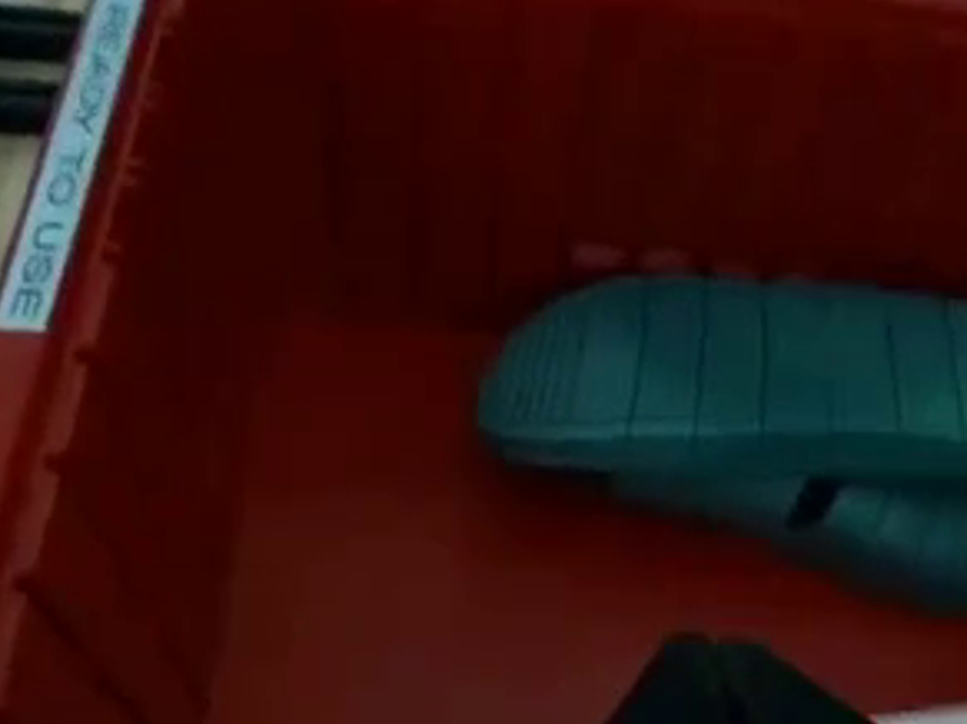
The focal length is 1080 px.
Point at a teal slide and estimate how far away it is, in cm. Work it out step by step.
Position in the image: (795, 436)
Edge pixels: (765, 535), (851, 287)
Size in the image = sqrt((851 - 765)^2 + (535 - 287)^2) = 262 px
Physical size: about 11.2 cm
Distance = focal length * physical size / size in the image = 1080 * 11.2 / 262 = 46.2 cm
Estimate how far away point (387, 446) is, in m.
0.478
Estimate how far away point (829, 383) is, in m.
0.432
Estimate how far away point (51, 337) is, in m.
0.273
